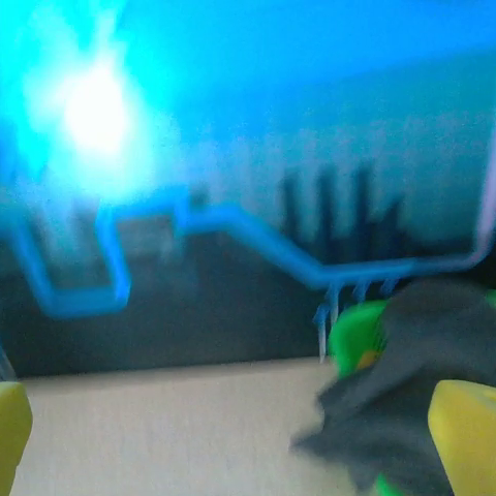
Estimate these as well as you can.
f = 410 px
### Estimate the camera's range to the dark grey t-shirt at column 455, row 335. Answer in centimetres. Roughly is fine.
37

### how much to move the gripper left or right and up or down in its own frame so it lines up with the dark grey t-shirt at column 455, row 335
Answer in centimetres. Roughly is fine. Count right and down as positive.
21, 16

